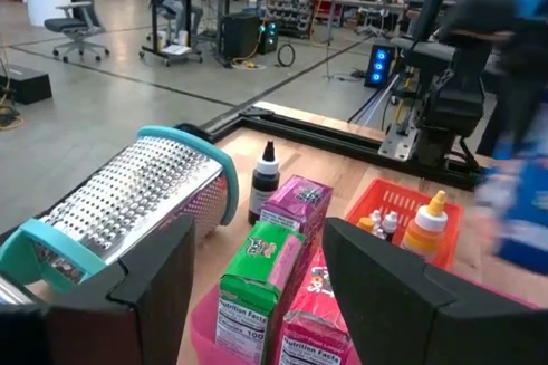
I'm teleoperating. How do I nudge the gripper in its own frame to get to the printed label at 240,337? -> Using the gripper's own axes, the move from the fingertips to the printed label at 240,337 is 0.001 m left, 0.139 m down and 0.096 m forward.
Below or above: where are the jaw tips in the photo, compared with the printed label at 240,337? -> In the photo, the jaw tips are above the printed label at 240,337.
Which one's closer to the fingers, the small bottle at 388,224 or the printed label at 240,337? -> Of the small bottle at 388,224 and the printed label at 240,337, the one closer to the gripper's fingertips is the printed label.
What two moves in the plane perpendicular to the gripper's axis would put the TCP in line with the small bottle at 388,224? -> The alignment correction needed for the small bottle at 388,224 in the end effector's frame is 0.185 m right and 0.159 m down.
